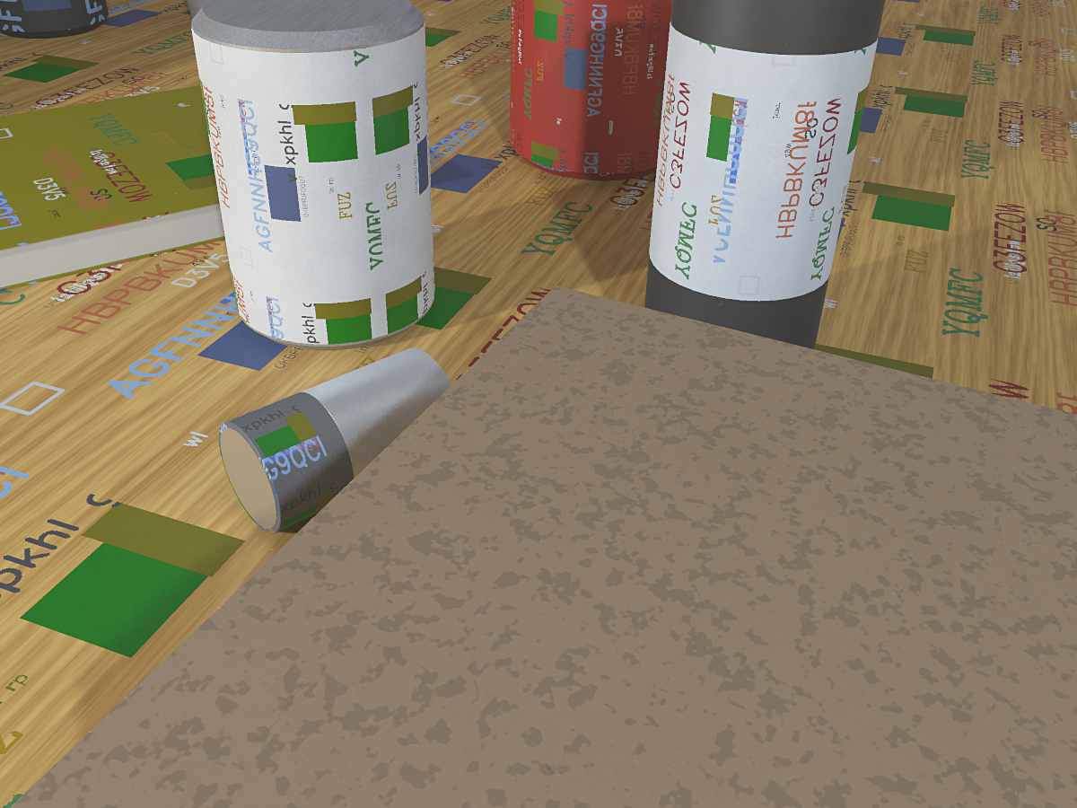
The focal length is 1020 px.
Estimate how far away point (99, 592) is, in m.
0.264
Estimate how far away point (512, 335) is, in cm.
25.0
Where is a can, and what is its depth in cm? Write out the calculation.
Location: (321, 164)
Edge pixels: (216, 177), (429, 169)
Size in pixels = √((429 - 216)² + (177 - 169)²) = 213 px
Physical size ≈ 7.1 cm
Distance = focal length · physical size / size in pixels = 1020 · 7.1 / 213 = 34.0 cm
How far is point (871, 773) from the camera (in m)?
0.149
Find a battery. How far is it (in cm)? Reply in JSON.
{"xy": [324, 436], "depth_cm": 27.4}
